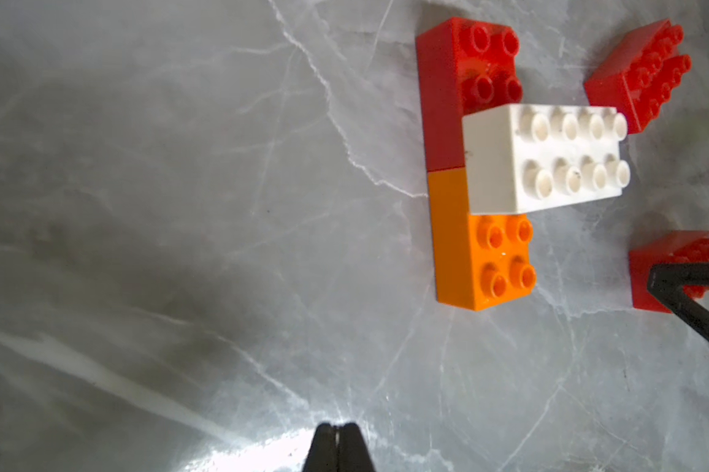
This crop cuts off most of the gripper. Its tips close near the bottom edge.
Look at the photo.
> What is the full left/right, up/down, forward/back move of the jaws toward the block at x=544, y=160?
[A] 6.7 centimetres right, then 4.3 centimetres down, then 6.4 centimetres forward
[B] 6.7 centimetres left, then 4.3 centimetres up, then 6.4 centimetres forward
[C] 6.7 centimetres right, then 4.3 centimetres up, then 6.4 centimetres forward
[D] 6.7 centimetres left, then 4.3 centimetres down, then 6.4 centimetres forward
C
